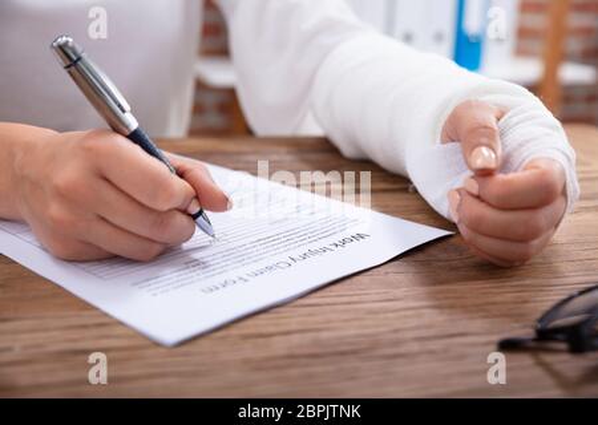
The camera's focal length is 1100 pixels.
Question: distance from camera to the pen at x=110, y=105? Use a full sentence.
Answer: The estimated depth of the pen at x=110, y=105 from the camera is 571 mm.

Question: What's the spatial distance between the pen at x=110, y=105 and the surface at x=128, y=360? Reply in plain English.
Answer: Straight-line distance, the pen at x=110, y=105 to the surface at x=128, y=360: 147 mm.

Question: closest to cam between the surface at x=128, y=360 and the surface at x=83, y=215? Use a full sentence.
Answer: Between the surface at x=128, y=360 and the surface at x=83, y=215, the one more in the foreground is the surface at x=128, y=360.

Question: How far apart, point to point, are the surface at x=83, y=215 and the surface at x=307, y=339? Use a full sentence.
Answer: The direct distance between the surface at x=83, y=215 and the surface at x=307, y=339 works out to 142 mm.

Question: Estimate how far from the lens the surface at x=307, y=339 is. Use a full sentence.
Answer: The photo places the surface at x=307, y=339 at a depth of 512 mm.

